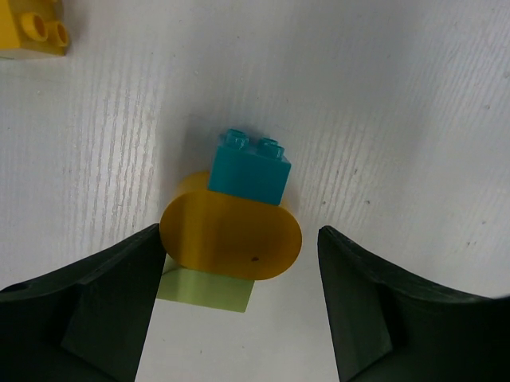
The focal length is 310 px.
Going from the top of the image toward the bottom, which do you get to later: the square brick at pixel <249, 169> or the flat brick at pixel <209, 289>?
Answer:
The flat brick.
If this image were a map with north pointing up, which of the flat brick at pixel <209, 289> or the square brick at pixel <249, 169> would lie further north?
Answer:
The square brick.
